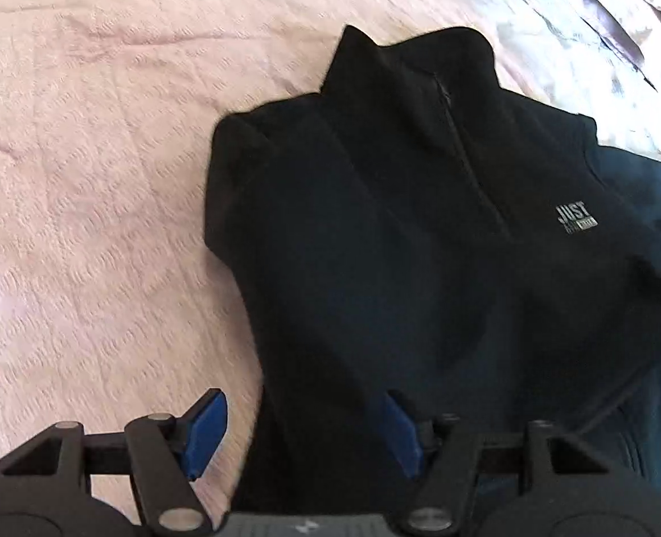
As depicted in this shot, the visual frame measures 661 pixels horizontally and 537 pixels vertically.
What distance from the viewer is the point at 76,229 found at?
0.216 m

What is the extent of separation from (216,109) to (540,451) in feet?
0.960

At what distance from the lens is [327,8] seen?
1.349 ft

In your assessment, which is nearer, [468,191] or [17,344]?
[17,344]

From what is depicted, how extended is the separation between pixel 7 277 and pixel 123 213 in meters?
0.080

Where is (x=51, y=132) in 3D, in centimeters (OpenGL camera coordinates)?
(-19.3, 9.9, -24.0)

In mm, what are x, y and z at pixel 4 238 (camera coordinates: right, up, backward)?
(-193, 21, -198)

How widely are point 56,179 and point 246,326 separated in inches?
6.17

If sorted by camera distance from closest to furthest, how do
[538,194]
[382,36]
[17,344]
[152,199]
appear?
1. [17,344]
2. [152,199]
3. [538,194]
4. [382,36]

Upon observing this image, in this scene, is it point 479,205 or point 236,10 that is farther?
point 236,10

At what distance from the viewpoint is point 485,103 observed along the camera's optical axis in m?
0.337

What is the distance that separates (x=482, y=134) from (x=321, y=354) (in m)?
0.244

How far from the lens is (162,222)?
0.767 ft

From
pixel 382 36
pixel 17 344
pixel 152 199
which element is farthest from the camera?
pixel 382 36

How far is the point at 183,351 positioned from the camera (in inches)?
8.03

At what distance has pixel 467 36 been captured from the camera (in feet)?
1.150

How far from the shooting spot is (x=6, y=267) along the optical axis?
0.192m

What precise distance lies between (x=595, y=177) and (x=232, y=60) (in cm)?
35.2

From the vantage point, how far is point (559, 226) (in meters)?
0.293

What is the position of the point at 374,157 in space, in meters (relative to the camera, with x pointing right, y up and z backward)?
(0.031, 0.076, -0.285)

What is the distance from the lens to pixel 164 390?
7.55 inches

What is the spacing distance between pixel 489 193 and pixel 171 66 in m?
0.266

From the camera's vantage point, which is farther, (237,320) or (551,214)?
(551,214)
